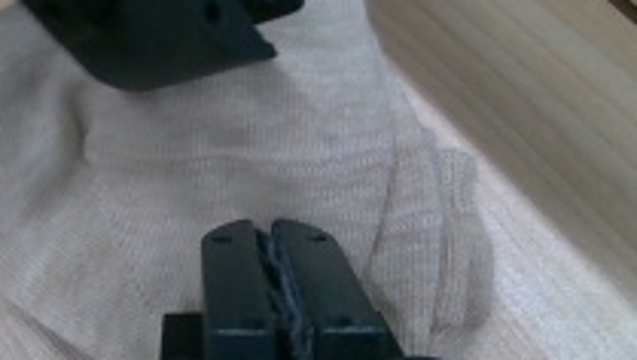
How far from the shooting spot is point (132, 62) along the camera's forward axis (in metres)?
0.07

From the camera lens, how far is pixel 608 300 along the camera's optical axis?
12.9 centimetres

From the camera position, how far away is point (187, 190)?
0.10m

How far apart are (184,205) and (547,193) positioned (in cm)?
7.2

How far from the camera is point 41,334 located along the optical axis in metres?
0.12

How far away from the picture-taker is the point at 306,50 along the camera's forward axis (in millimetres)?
112

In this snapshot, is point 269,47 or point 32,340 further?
point 32,340

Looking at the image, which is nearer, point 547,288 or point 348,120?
point 348,120

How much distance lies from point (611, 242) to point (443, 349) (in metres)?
0.04

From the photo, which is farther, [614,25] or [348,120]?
[614,25]

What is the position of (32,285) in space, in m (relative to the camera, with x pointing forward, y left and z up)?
(0.103, 0.047, -0.017)

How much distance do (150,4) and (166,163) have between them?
0.04 meters

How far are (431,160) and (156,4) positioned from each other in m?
0.06

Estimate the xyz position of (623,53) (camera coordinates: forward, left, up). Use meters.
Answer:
(0.149, -0.061, 0.025)

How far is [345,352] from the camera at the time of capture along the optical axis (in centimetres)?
6.3

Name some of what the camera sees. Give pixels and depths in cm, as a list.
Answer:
- sock (172, 196): 10.4 cm

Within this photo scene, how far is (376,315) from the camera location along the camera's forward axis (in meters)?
0.07

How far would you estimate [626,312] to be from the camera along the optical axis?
12.8 cm
